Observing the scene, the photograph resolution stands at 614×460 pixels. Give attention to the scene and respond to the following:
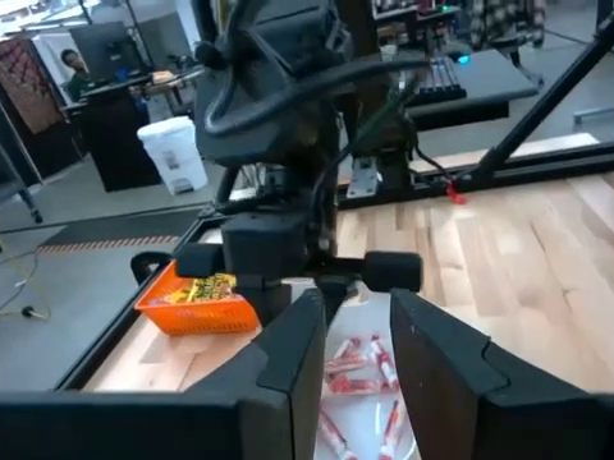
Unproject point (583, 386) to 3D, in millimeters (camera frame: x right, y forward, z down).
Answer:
(227, 328, 129)

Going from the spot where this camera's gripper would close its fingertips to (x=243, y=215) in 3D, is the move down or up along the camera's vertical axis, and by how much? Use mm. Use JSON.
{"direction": "up", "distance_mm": 30}

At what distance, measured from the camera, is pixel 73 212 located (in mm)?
4046

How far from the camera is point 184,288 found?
0.573 m

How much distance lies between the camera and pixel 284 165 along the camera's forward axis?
28.3cm

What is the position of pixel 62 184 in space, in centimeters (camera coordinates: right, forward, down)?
(-291.0, 499.5, -54.0)

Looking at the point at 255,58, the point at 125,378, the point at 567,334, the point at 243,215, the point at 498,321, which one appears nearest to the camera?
the point at 255,58

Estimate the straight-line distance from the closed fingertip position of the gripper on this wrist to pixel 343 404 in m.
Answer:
0.290

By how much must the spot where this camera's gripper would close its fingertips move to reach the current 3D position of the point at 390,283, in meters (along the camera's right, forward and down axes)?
(0.042, 0.165, 0.015)

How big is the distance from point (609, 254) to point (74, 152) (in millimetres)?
5528

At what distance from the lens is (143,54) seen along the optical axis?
14.263ft

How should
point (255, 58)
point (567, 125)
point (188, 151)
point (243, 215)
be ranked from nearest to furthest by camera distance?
point (255, 58) → point (243, 215) → point (567, 125) → point (188, 151)

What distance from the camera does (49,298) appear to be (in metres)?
2.635

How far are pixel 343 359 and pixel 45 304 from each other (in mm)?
2733

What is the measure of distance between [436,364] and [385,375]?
319 mm

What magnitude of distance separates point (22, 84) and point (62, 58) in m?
0.524

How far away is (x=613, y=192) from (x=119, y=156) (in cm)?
423.9

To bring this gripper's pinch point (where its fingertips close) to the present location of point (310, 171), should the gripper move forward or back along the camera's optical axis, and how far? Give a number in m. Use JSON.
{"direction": "forward", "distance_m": 0.182}

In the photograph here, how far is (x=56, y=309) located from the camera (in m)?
2.477

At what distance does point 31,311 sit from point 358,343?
2.715 meters

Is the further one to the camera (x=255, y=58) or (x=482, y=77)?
(x=482, y=77)

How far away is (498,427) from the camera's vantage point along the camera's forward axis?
5.3 centimetres

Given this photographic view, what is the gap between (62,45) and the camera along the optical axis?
4550 mm

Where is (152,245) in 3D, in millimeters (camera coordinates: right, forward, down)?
(-1075, 2928, 112)

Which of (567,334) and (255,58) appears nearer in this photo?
(255,58)

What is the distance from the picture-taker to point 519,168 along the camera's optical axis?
2.158 feet
